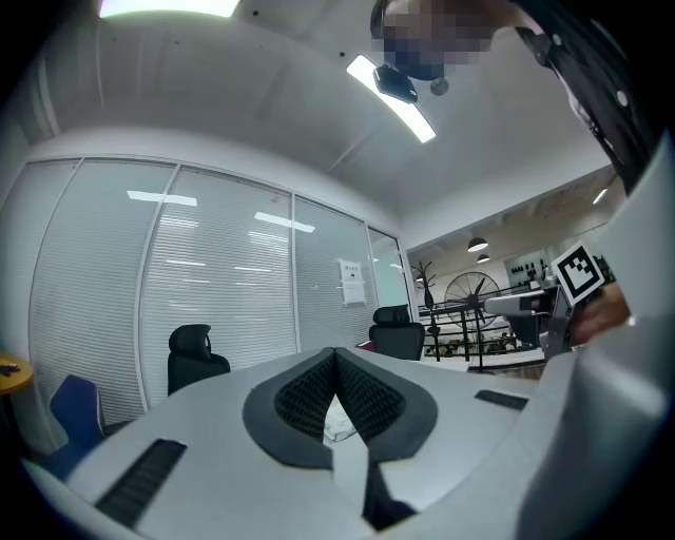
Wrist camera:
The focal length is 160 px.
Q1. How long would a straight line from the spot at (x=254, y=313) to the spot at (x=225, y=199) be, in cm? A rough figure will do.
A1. 93 cm

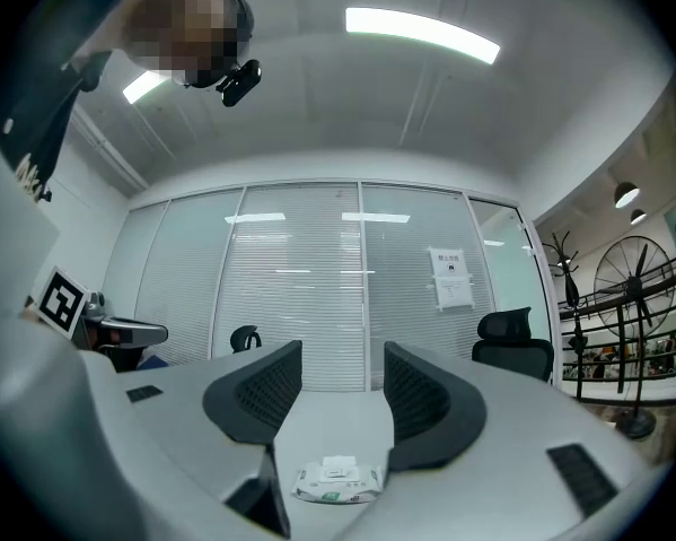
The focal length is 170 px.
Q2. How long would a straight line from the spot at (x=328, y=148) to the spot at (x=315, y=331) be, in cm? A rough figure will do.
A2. 177 cm

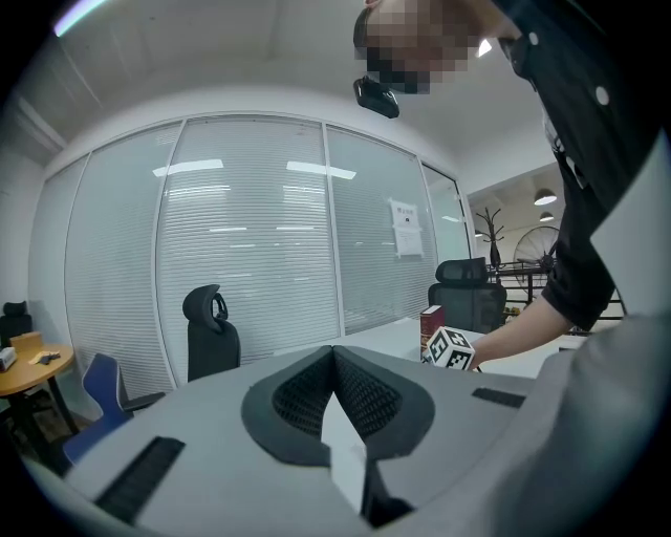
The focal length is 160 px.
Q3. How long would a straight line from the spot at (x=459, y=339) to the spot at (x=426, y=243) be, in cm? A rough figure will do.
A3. 127 cm

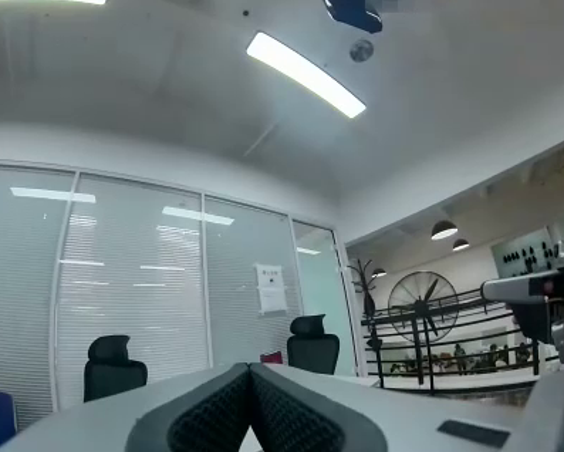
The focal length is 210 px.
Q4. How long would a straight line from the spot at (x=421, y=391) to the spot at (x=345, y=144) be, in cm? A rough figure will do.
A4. 349 cm

